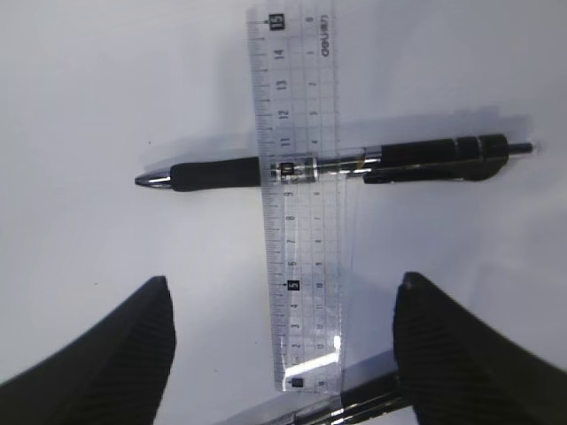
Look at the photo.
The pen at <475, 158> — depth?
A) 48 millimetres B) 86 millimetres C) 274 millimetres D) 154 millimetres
D
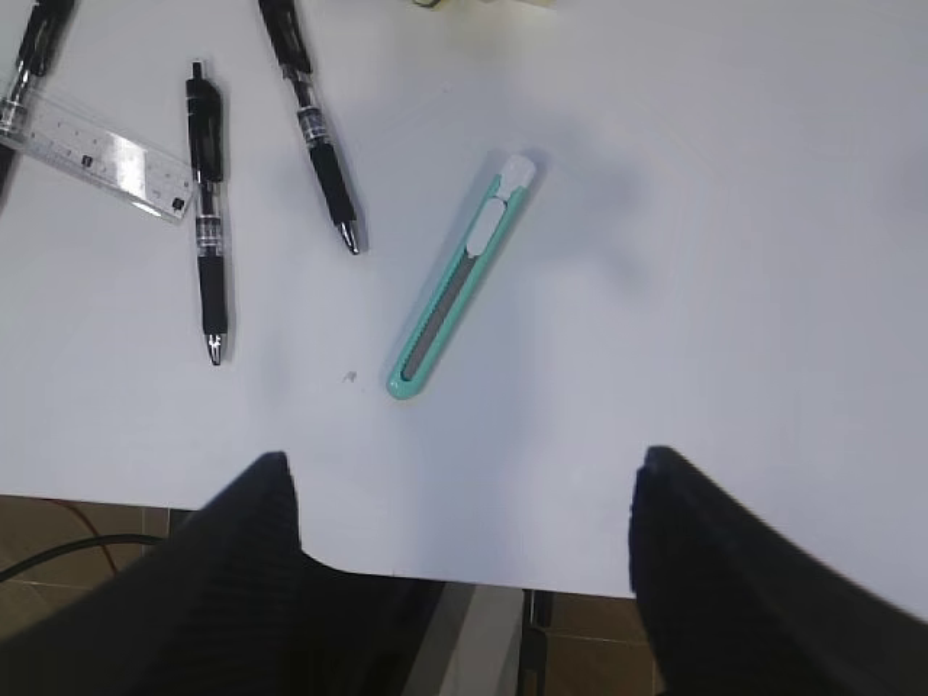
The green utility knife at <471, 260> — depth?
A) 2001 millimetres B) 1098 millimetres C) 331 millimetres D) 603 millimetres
C
